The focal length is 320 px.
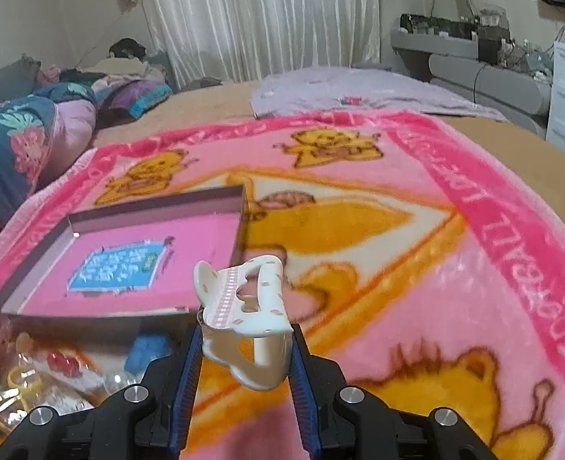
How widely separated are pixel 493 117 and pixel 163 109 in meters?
1.274

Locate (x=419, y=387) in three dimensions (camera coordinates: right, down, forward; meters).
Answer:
(0.101, 0.108, 0.192)

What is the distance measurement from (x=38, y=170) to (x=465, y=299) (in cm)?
80.5

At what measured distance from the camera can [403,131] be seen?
64.5cm

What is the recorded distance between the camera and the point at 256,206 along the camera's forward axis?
0.442 metres

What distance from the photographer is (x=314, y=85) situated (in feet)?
3.966

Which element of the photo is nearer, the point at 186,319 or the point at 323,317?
the point at 186,319

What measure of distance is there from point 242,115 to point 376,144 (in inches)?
19.65

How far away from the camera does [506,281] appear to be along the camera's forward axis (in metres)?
0.269

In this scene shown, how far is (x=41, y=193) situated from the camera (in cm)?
56.3

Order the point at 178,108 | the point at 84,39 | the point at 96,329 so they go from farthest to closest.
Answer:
1. the point at 84,39
2. the point at 178,108
3. the point at 96,329

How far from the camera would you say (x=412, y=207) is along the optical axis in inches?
15.49

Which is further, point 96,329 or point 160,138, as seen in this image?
point 160,138

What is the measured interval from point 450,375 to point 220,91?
4.952ft

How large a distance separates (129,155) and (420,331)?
2.397 feet

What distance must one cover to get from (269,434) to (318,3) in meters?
2.942

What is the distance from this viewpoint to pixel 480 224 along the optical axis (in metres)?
0.349

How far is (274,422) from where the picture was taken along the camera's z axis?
18.5 cm

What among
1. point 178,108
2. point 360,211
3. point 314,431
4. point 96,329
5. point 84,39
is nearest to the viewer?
point 314,431

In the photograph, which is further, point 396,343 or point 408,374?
point 396,343

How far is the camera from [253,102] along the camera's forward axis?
3.484 ft

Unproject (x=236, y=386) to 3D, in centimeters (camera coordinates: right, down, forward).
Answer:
(-3.1, 11.4, 21.3)

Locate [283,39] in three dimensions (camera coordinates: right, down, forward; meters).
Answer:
(0.057, -1.623, 2.395)
